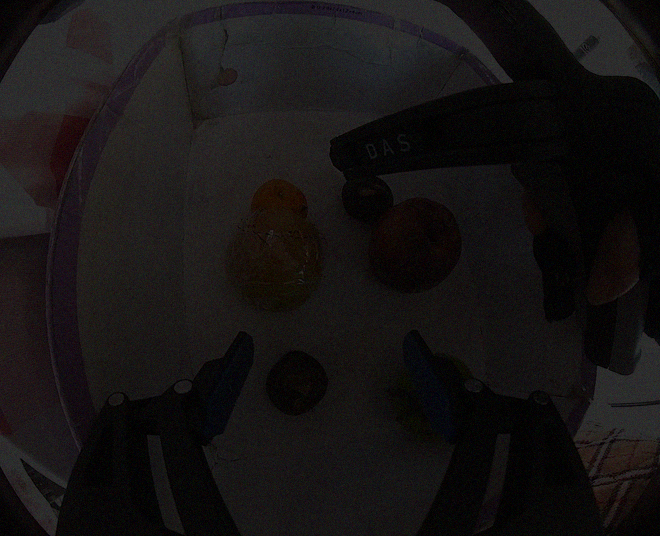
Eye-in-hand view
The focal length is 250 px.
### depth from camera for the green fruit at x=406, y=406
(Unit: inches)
5.3 inches.

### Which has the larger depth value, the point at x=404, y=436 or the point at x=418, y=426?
The point at x=404, y=436.

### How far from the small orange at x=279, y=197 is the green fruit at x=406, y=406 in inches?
6.0 inches.

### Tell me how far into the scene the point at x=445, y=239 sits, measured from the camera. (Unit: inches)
5.8 inches.

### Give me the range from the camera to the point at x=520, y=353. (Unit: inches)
6.1 inches.

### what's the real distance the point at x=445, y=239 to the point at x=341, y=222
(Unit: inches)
3.2 inches.

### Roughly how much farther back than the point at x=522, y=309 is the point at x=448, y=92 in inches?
0.9 inches.

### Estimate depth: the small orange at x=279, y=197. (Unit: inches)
6.0 inches.

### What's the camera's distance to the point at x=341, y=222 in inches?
7.6 inches.

